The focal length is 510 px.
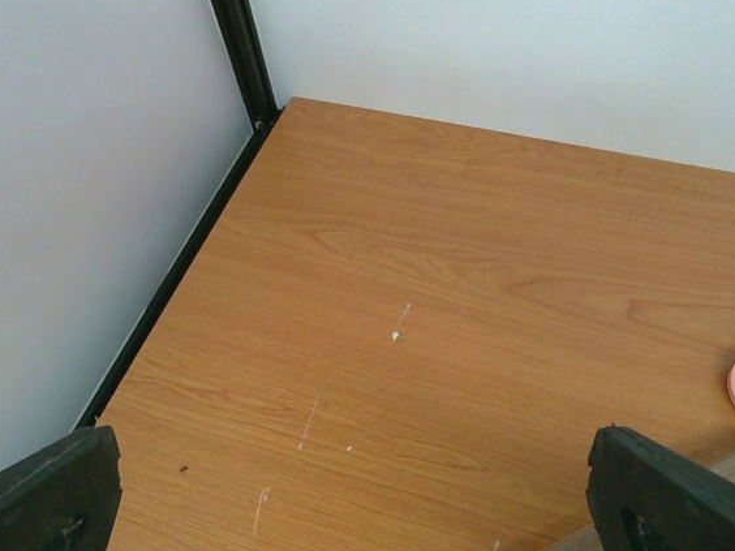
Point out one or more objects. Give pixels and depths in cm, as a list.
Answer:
- counter (460,287): 48.4 cm

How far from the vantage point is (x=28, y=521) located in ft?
0.22

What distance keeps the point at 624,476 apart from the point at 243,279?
449 millimetres

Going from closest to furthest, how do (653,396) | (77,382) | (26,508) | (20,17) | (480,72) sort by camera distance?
1. (26,508)
2. (20,17)
3. (653,396)
4. (77,382)
5. (480,72)

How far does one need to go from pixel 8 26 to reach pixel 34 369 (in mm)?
269

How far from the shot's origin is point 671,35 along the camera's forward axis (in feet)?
1.48

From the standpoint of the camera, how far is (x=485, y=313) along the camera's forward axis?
18.43 inches

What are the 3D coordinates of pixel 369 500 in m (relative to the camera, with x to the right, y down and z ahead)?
(0.001, 0.172, 0.387)

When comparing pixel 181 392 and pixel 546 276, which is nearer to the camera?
pixel 181 392

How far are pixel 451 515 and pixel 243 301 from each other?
262mm

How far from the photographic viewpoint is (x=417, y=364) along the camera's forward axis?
445mm

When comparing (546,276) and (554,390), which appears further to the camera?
(546,276)

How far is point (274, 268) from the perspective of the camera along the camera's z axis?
506 mm

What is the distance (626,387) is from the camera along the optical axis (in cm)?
42.5

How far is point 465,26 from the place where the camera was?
0.50 meters

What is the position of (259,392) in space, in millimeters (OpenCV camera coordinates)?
(-93, 101, 438)

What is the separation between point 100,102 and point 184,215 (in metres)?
0.17

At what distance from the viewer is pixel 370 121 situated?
0.61 meters
